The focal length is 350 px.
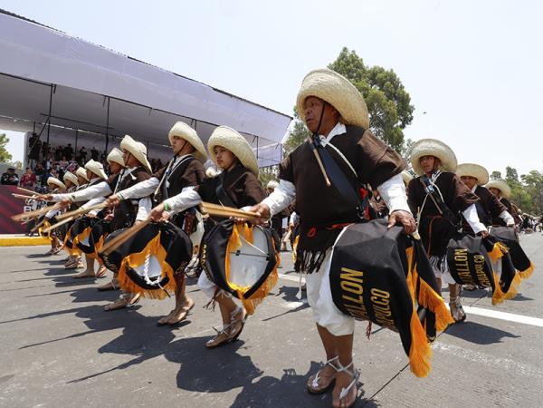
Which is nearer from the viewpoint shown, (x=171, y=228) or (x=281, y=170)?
(x=281, y=170)

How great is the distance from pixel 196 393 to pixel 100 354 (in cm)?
107

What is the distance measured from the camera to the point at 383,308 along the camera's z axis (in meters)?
1.79

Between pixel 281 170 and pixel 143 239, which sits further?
pixel 143 239

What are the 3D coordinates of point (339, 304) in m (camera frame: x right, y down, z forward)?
(0.37, 0.55, 1.94)

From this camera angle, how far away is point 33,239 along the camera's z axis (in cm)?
1018

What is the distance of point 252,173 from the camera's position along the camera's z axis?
3.25 metres

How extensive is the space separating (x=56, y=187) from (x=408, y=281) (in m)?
9.03

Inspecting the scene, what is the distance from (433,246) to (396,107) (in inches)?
965

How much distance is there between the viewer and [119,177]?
468cm

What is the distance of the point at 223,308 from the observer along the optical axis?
10.0 feet

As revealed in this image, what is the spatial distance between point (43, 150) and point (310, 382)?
17466 millimetres

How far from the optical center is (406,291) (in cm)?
173

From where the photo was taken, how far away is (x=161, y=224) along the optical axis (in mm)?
3381

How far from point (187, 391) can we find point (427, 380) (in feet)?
5.27

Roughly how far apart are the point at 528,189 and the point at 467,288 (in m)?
86.8

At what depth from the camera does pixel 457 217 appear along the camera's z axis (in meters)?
3.87

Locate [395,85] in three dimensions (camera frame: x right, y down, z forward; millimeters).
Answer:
(9123, -8658, 26000)

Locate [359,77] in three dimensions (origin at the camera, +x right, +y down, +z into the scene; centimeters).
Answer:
(632, -904, 2539)

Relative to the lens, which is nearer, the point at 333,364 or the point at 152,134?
the point at 333,364

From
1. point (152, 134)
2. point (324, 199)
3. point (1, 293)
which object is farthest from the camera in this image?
point (152, 134)

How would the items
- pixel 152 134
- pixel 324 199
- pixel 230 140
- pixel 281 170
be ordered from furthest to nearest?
1. pixel 152 134
2. pixel 230 140
3. pixel 281 170
4. pixel 324 199

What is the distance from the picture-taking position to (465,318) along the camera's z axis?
3912 millimetres
